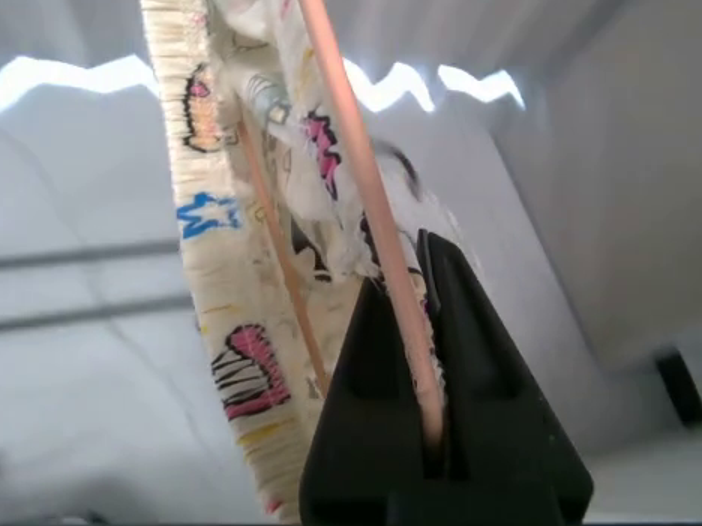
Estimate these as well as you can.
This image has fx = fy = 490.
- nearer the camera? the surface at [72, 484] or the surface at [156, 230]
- The surface at [72, 484].
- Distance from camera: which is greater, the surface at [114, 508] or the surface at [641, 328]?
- The surface at [641, 328].
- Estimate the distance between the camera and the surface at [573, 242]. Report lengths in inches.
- 53.7 inches.
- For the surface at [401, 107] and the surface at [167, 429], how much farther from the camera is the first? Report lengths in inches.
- 19.6 inches.
